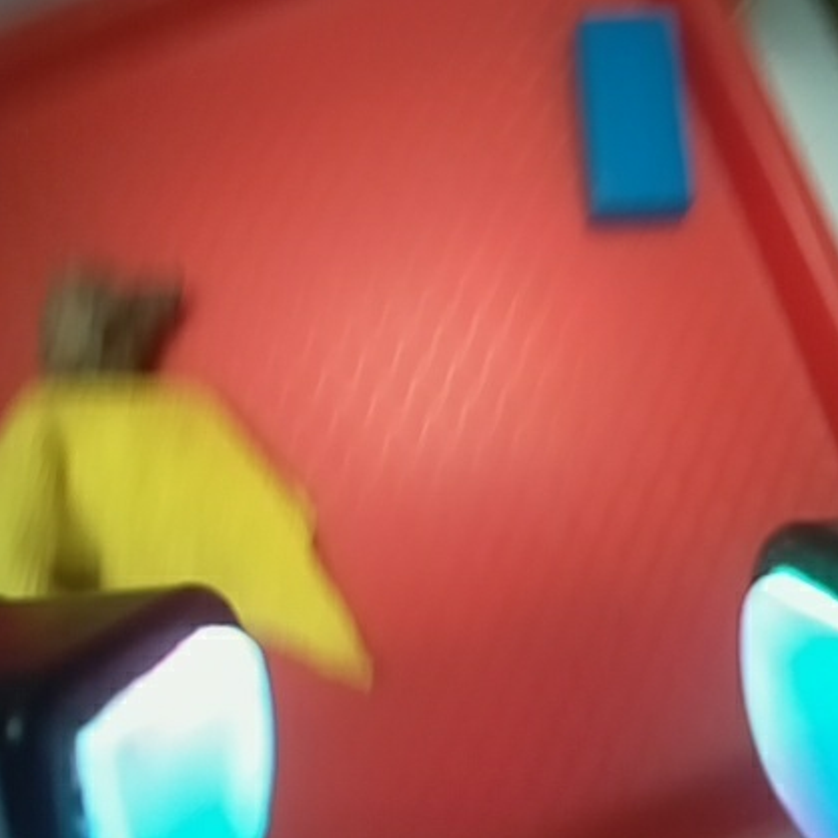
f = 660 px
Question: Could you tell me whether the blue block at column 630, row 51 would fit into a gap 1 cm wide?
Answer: Nope

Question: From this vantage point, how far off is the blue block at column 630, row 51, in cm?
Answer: 19.9 cm or so.

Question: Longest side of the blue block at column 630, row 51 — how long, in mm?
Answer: About 66 mm.

